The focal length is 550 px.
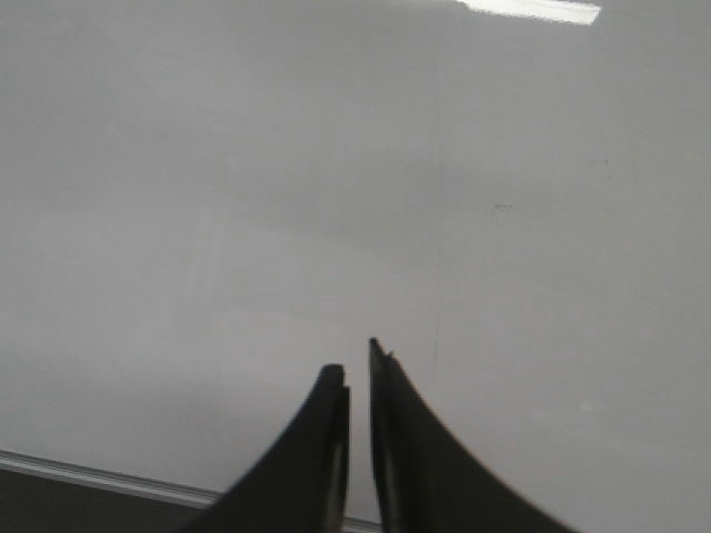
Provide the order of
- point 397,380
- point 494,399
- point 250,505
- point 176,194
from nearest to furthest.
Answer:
point 250,505
point 397,380
point 176,194
point 494,399

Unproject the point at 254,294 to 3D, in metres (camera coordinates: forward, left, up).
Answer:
(0.337, 0.060, -0.025)

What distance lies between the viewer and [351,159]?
294 millimetres

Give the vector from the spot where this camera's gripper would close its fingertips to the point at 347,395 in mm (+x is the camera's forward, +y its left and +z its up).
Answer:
(9, 4, 0)

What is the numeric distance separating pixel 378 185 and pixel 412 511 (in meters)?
0.23

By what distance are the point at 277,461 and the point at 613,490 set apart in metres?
0.36

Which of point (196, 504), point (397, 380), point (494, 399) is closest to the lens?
point (397, 380)

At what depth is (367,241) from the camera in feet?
1.03

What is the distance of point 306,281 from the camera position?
329 mm

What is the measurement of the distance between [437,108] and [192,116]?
0.427 feet

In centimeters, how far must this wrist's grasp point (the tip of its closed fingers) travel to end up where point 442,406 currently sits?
25.0

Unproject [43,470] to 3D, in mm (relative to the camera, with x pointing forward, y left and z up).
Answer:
(414, 231, -162)

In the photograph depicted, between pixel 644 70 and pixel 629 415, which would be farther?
pixel 629 415

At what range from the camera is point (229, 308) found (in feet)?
1.13

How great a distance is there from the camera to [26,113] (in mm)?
309

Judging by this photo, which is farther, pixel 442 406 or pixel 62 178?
pixel 442 406

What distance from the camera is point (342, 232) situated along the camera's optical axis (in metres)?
0.31

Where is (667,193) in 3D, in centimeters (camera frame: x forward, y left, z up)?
(27.9, -15.9, 3.0)

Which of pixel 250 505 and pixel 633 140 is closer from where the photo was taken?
pixel 250 505

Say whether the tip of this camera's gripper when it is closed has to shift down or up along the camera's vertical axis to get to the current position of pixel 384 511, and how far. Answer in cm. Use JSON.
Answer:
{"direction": "down", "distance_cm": 2.1}

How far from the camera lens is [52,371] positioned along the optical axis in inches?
14.91

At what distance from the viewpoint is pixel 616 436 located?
0.34m

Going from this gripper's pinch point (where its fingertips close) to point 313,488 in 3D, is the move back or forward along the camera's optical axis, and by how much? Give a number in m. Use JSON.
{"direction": "back", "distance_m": 0.041}

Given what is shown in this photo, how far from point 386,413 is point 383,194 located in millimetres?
205

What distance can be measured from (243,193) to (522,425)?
22.5cm

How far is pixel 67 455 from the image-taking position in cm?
40.8

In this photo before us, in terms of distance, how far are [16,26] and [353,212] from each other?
20.2cm
